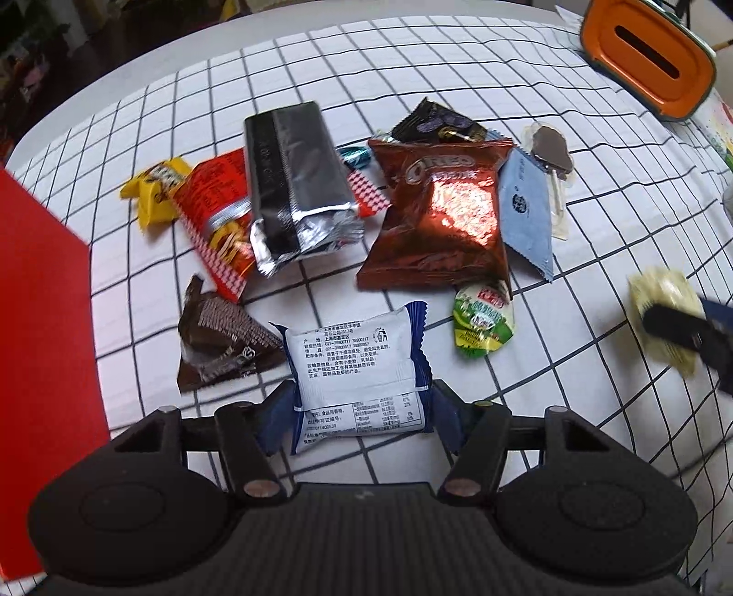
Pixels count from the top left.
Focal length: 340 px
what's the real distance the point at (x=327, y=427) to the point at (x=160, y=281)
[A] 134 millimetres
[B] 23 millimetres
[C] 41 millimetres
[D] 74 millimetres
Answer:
A
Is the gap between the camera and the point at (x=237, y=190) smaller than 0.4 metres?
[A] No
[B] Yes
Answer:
B
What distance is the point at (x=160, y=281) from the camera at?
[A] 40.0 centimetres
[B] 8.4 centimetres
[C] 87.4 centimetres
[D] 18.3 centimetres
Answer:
D
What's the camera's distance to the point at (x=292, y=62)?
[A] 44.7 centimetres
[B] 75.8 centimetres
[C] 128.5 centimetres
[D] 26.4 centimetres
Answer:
D
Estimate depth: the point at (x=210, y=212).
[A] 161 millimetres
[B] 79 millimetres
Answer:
A
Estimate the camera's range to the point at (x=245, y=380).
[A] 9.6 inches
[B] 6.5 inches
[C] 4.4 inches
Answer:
B
